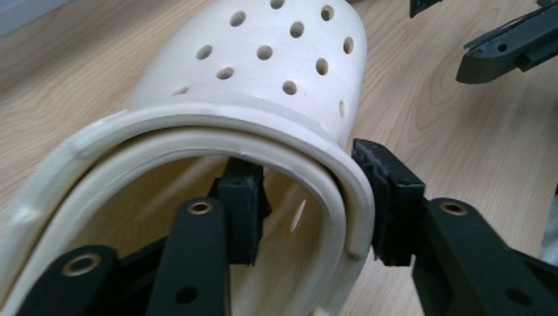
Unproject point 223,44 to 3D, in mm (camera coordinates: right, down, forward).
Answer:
(-20, -40, 100)

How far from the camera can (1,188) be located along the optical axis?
0.437 feet

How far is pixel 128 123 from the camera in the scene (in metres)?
0.069

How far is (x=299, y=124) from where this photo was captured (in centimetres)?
7.5

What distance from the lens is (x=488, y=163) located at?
22.4cm

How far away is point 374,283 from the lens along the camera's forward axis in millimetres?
168

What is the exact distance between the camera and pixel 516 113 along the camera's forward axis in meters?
0.253

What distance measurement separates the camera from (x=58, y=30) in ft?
0.538

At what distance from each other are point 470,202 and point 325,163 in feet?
0.605

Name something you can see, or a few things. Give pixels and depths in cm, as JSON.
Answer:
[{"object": "cream clog", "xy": [263, 79], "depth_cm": 9.4}]

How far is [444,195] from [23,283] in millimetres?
225

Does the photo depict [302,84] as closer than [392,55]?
Yes

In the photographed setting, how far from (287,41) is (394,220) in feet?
0.239

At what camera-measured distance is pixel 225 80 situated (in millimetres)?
91

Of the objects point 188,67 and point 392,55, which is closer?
point 188,67

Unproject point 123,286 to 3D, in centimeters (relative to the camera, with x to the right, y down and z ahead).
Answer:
(-3.3, 2.7, 6.1)

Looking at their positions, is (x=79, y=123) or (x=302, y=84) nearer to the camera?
(x=302, y=84)
